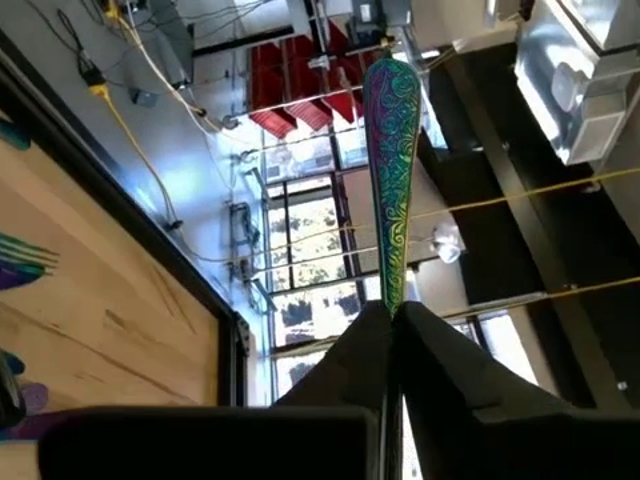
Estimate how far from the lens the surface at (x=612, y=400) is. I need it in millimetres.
2554 millimetres.
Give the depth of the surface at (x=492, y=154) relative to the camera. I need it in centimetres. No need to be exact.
355 centimetres.
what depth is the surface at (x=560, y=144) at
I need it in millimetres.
3075 millimetres.
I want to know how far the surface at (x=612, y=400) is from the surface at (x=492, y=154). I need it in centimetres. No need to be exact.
202 centimetres.
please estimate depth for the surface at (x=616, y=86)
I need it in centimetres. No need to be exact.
273 centimetres.
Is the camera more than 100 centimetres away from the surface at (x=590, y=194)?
Yep.
